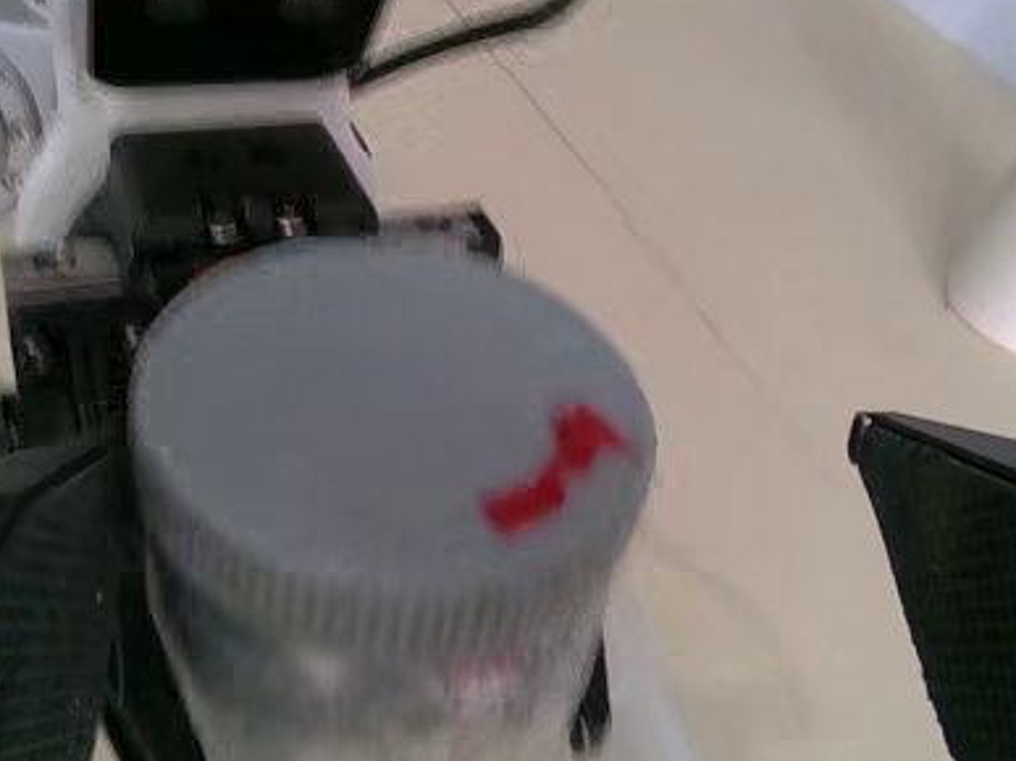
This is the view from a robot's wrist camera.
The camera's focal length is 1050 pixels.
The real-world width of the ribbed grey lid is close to 4.3 cm.
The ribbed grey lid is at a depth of 8.6 cm.
